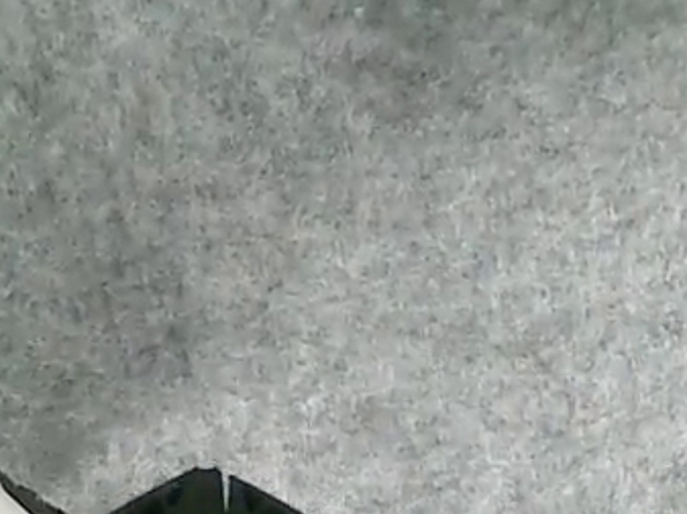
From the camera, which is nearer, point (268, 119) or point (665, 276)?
point (268, 119)

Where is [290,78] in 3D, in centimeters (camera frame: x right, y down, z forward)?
(-1.1, -3.6, 18.7)

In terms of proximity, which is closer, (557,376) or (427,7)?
(427,7)

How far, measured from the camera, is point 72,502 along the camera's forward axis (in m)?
0.208

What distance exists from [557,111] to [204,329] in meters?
0.087

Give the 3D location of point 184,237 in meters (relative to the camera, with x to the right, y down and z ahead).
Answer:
(-0.034, -0.004, 0.194)

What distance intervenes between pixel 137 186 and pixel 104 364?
4.1 centimetres

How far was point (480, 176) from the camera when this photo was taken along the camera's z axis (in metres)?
0.198

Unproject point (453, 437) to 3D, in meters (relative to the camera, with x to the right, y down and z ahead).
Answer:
(0.026, 0.042, 0.215)

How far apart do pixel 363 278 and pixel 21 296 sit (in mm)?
74

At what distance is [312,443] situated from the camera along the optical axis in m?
0.211

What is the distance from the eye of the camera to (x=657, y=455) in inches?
8.82

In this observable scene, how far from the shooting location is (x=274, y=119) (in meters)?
0.189

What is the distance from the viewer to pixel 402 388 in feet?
0.688

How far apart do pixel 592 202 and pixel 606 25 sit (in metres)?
0.036

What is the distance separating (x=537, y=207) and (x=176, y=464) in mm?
100

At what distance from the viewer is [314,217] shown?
0.196 metres

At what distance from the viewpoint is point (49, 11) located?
0.179 m

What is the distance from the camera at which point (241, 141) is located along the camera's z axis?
0.621ft

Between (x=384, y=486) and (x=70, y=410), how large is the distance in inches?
2.98

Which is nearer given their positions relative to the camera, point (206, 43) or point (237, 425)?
point (206, 43)
